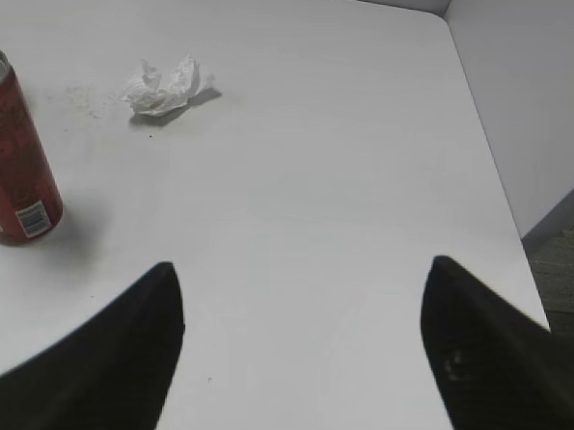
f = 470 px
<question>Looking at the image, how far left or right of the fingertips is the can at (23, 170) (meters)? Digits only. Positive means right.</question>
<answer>-0.180</answer>
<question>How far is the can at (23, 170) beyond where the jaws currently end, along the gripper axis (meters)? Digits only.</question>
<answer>0.196</answer>
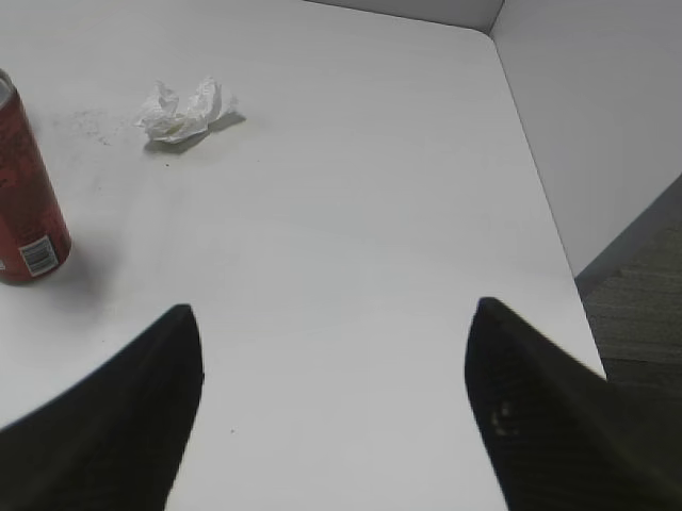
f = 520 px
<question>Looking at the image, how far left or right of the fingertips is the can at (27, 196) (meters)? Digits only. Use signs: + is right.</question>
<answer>-0.178</answer>
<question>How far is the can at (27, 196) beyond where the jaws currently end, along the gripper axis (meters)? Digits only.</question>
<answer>0.196</answer>
